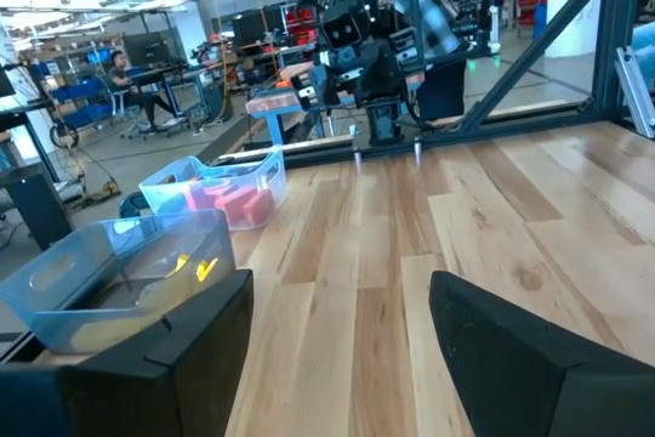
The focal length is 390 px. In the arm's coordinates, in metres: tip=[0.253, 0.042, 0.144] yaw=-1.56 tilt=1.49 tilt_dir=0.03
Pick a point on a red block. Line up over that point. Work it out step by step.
Red block: pixel (257, 208)
Where the gripper would land: below the picture
Offset right in the picture ≈ -0.120 m
Offset up in the picture ≈ 0.414 m
Picture right, in the arm's axes = (cos(yaw), sin(yaw)) = (cos(-1.56), sin(-1.56)) = (0.011, -1.000)
Picture up, in the arm's axes = (-sin(yaw), cos(yaw)) = (1.000, 0.011)
Move = offset right * picture right + offset up * picture up = -0.120 * (0.011, -1.000) + 0.414 * (1.000, 0.011) = (0.413, 0.125) m
Target = tip + move = (0.253, 0.042) + (0.413, 0.125) = (0.666, 0.167) m
Length of the move = sqrt(0.413^2 + 0.125^2) = 0.432 m
Lined up already (within 0.02 m)? 0.432 >= 0.02, so no
